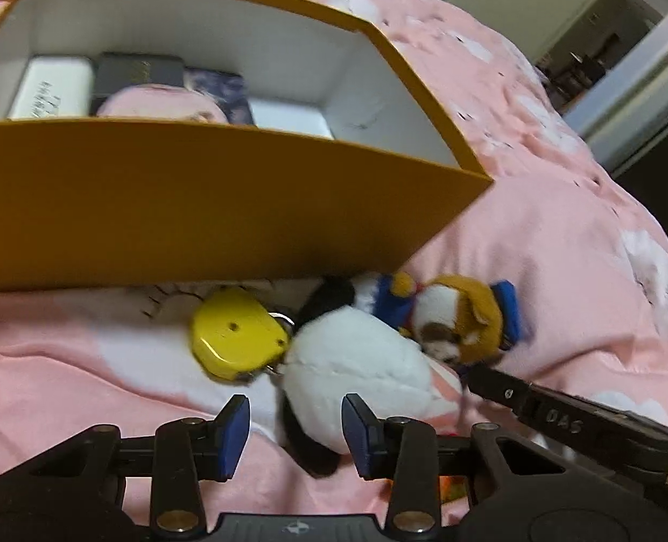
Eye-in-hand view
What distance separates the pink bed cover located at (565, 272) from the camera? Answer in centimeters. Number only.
26.3
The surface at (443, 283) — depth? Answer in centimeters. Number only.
23.0
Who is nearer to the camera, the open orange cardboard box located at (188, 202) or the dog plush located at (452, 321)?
open orange cardboard box
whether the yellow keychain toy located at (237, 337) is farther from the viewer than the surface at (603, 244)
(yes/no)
no
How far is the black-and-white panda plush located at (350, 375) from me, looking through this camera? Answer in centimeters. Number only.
19.4
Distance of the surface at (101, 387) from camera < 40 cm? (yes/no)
yes
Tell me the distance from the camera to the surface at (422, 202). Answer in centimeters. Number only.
21.8
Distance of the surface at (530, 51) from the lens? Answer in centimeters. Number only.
180.2
